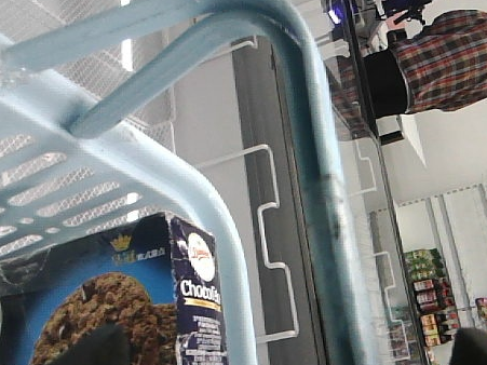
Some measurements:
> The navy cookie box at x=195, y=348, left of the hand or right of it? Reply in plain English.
In the photo, the navy cookie box at x=195, y=348 is found to the left of the gripper.
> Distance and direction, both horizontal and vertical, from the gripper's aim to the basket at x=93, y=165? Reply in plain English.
Pointing the fingers straight at the basket at x=93, y=165 calls for a shift of 3.4 inches left and 0.5 inches up.
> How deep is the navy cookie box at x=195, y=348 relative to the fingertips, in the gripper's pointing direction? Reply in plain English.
Measured along the approach axis, the fingertips are short of the navy cookie box at x=195, y=348 by 3.5 inches.
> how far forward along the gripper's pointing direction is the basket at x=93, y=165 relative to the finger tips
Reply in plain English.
The forward offset of the basket at x=93, y=165 from the gripper's fingertips along the approach axis is 5.0 inches.
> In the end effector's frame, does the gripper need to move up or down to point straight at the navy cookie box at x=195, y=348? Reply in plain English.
In the gripper's own frame, pointing straight at the navy cookie box at x=195, y=348 requires the gripper to move down.
